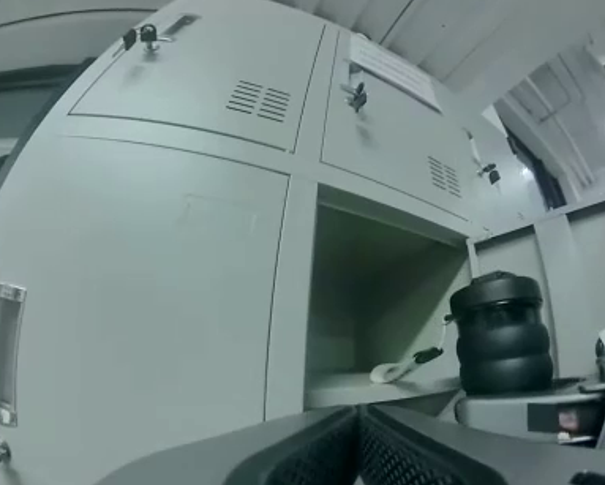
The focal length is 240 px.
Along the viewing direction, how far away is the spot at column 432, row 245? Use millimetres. approximately 418 mm
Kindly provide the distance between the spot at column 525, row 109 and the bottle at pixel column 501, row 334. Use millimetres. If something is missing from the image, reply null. approximately 5329 mm
